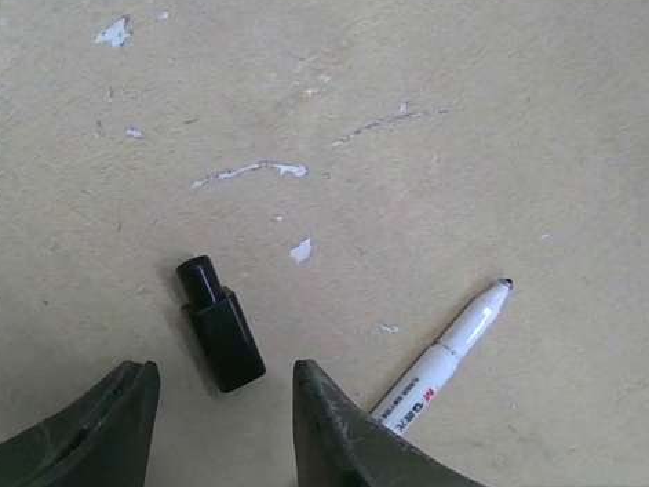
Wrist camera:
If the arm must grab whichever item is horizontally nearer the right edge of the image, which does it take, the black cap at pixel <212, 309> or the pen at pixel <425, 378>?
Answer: the pen
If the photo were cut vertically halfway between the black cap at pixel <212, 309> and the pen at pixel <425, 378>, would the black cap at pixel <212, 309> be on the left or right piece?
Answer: left
